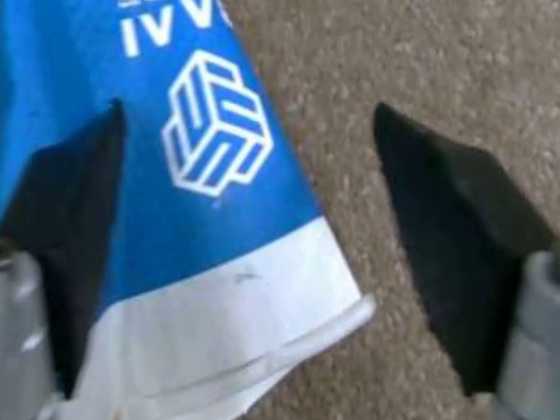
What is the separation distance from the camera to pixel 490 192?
98 millimetres

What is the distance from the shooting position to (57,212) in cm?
8.2

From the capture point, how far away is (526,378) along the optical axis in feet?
0.289

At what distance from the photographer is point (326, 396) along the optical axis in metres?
0.154

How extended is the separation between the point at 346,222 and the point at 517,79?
2.81 inches

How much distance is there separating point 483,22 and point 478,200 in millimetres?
108

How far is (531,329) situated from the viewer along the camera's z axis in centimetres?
8.6

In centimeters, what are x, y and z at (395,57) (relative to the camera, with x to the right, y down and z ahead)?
(3.8, -3.9, 17.7)

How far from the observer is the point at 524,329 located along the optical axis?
8.7 centimetres

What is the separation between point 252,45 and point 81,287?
4.12 inches

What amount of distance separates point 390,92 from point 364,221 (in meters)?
0.035

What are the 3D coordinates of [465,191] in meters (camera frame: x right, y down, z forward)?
(0.032, -0.003, 0.096)

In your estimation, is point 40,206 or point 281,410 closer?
point 40,206

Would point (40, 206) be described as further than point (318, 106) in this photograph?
No

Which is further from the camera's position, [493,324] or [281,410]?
[281,410]

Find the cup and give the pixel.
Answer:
[143, 82]

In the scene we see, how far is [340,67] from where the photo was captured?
0.570ft

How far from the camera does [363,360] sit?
0.517 feet
